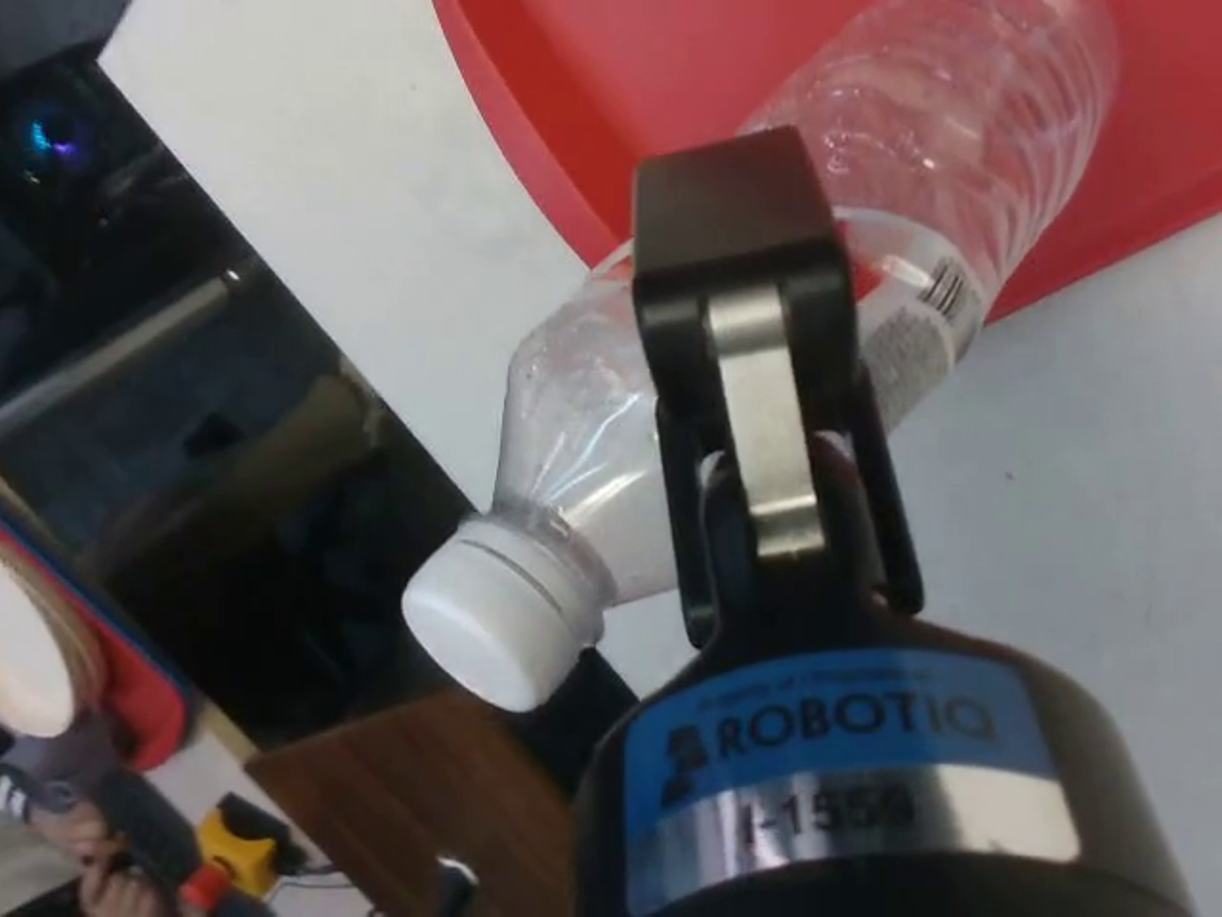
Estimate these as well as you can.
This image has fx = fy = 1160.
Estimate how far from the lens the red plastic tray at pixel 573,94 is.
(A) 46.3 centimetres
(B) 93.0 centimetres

A

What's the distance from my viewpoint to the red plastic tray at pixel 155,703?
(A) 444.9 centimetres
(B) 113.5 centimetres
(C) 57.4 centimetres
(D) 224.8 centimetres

B

